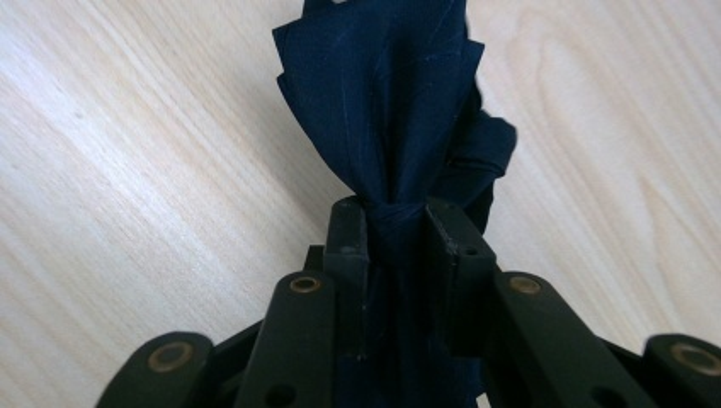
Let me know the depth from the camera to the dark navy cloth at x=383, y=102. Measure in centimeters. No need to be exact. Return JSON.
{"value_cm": 9}
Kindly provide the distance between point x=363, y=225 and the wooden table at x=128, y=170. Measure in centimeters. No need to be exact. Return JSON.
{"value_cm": 8}
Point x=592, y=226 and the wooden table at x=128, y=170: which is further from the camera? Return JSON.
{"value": "point x=592, y=226"}
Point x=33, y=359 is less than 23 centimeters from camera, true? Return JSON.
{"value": true}
